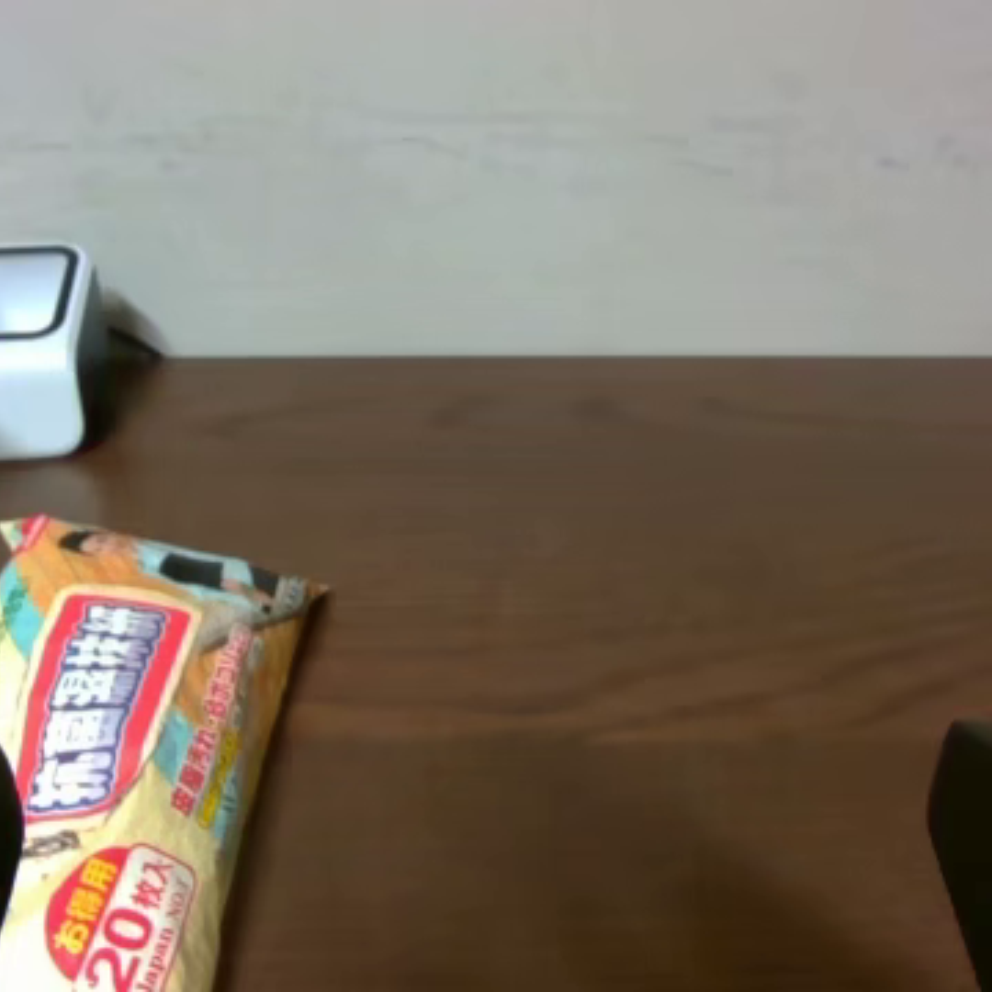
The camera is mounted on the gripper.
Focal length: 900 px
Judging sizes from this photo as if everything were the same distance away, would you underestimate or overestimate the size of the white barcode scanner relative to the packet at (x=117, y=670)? underestimate
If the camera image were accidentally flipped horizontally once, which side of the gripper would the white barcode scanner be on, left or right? right
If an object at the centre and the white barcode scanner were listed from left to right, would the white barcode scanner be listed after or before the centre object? before
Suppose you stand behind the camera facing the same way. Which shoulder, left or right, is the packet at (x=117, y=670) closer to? left
